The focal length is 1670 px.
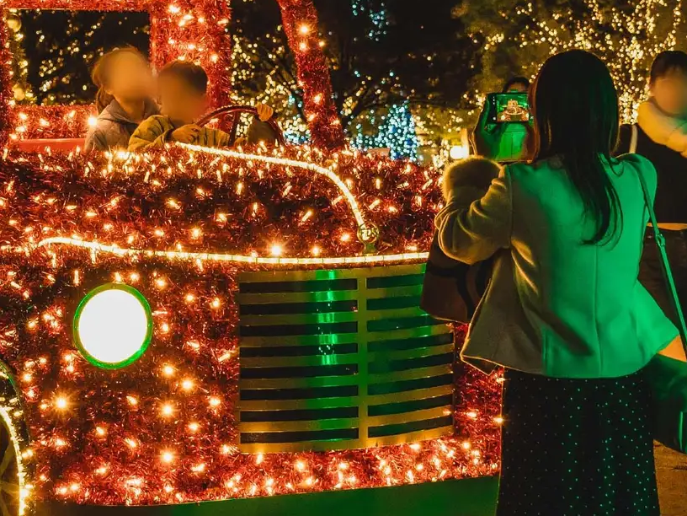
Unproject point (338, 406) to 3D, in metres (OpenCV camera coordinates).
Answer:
(-0.02, 0.53, 5.94)

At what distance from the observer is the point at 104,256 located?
586 cm

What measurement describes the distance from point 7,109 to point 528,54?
1402 inches

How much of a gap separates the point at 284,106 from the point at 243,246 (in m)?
29.6

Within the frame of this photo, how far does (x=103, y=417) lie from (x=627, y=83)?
34.6 meters

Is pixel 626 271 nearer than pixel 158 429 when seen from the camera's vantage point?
Yes

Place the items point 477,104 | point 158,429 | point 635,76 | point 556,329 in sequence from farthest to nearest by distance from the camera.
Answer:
point 477,104
point 635,76
point 158,429
point 556,329

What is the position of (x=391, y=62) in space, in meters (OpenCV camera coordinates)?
(1.43, -5.76, 49.39)

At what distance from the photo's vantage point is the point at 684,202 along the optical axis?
7.76m

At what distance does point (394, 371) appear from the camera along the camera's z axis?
6019 millimetres

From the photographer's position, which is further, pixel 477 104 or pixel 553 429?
pixel 477 104

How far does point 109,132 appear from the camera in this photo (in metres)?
7.24

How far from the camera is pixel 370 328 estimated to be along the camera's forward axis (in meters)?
5.93

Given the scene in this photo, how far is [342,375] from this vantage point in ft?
19.5

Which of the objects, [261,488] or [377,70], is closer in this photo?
[261,488]

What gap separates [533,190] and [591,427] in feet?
2.13

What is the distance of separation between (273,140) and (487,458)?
5.88ft

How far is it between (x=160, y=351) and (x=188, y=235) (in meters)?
0.45

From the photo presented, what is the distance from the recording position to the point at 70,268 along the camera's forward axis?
19.2 ft

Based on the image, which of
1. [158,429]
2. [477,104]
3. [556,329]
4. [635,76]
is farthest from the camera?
[477,104]

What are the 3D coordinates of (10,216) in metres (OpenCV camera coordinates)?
(-1.27, -0.16, 6.33)

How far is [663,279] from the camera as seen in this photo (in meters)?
7.14

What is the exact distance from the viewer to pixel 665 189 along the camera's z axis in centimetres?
777
